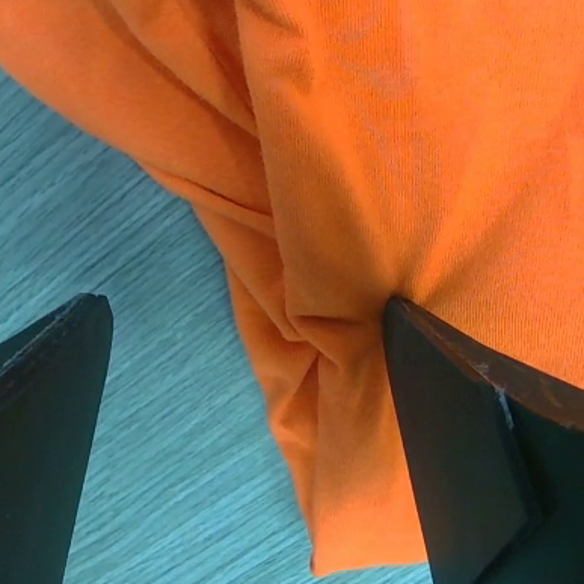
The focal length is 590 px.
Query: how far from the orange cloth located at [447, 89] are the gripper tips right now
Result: around 7 centimetres
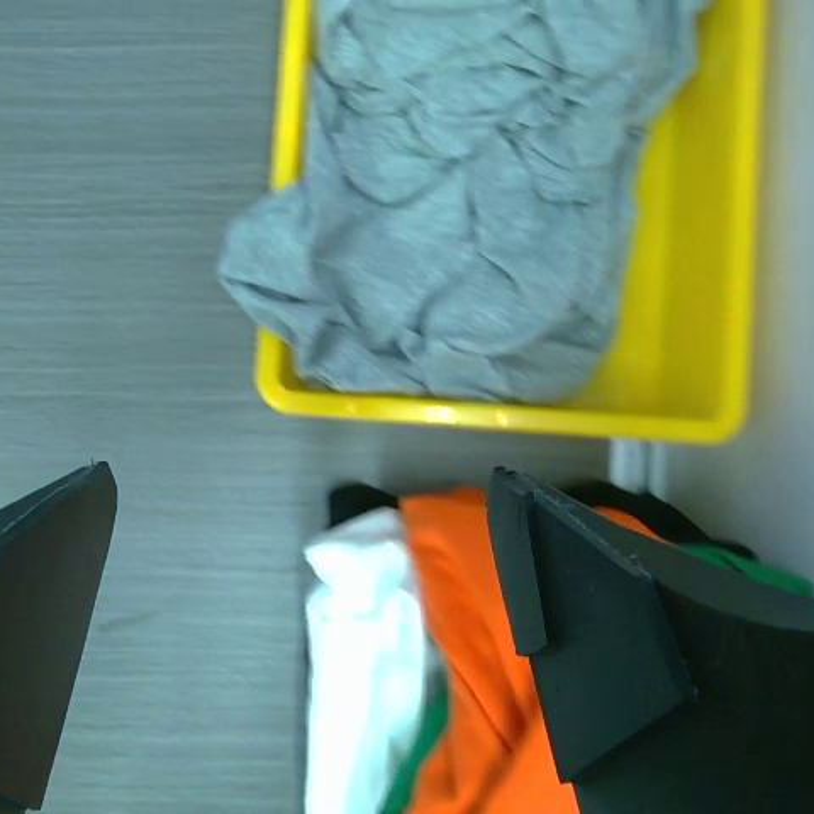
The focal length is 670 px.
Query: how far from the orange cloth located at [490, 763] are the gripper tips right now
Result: around 20 centimetres
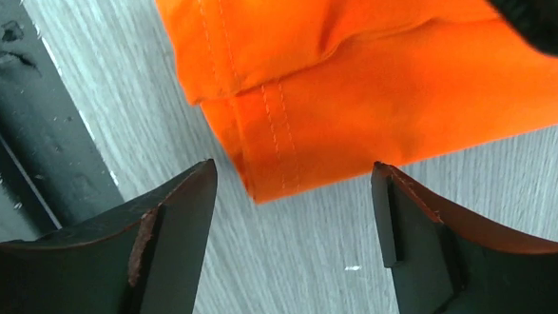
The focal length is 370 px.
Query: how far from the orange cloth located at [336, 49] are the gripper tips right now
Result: around 5 centimetres
